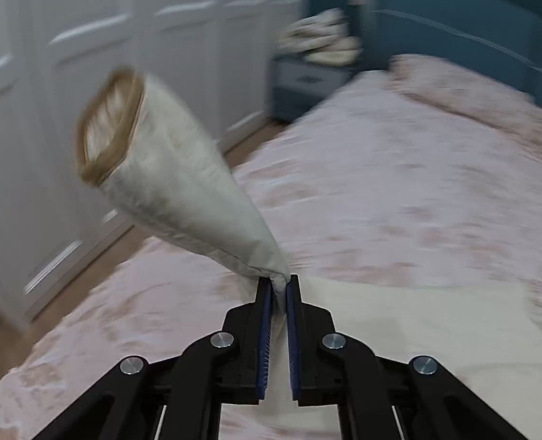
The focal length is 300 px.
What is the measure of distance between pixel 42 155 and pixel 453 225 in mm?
1015

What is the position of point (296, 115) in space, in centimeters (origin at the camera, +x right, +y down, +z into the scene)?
(14.4, -60.6, 162.0)

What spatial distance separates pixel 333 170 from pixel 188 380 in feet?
1.991

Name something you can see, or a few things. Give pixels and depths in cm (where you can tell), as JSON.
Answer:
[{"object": "teal headboard", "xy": [494, 34], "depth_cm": 91.9}, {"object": "tan cuff", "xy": [107, 126]}]

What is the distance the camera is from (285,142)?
0.709m

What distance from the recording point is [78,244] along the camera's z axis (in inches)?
31.56

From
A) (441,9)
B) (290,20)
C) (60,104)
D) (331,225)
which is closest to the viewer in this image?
(331,225)

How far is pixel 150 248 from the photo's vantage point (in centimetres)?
41.5

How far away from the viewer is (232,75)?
122.0cm

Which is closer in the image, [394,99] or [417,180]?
[417,180]

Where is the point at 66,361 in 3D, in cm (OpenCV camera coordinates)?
(-26.1, 18.5, 27.6)

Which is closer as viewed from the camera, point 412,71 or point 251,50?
point 412,71

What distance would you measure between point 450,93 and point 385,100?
0.295 m

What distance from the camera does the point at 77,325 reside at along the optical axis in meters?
0.312

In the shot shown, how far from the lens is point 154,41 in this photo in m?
0.771

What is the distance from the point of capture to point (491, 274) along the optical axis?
440mm

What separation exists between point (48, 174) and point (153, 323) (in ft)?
2.031

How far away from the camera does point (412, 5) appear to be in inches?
41.79
